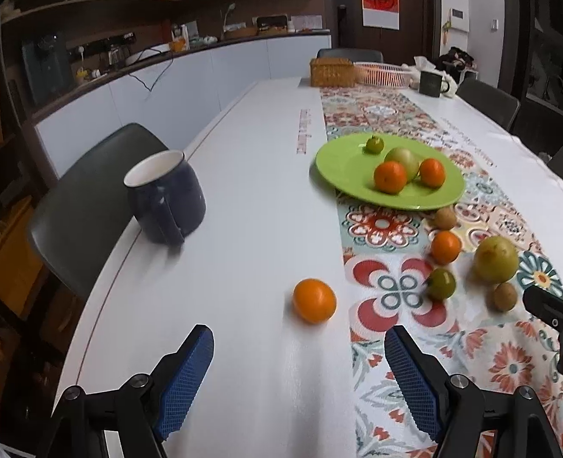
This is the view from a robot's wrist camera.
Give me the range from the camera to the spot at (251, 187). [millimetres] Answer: 363 mm.
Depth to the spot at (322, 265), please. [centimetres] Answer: 24.5 cm.
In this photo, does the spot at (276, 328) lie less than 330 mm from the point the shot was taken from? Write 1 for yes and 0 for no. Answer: 1
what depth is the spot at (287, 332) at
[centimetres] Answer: 19.7 cm.
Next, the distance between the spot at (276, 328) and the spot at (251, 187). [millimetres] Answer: 216 mm.
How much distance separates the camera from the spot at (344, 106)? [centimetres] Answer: 63.6 cm.
